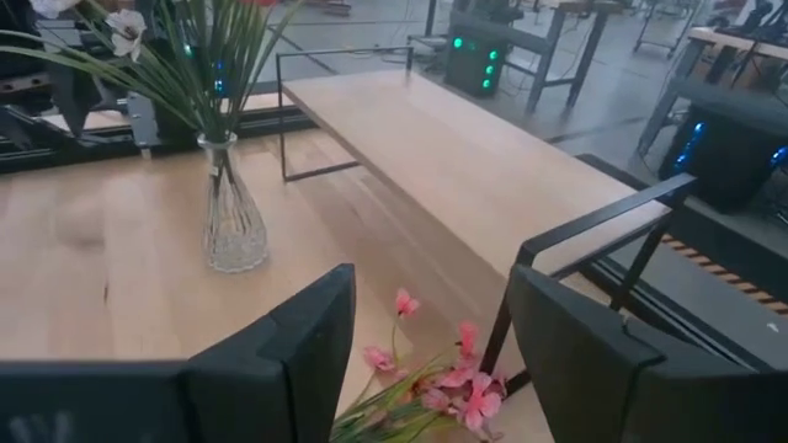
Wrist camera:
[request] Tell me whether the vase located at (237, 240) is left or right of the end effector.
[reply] left
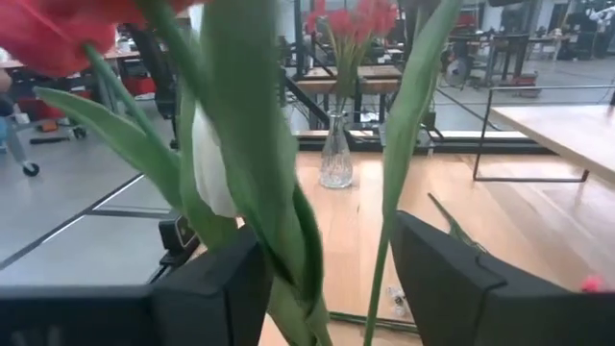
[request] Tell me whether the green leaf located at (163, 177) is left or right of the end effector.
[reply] left
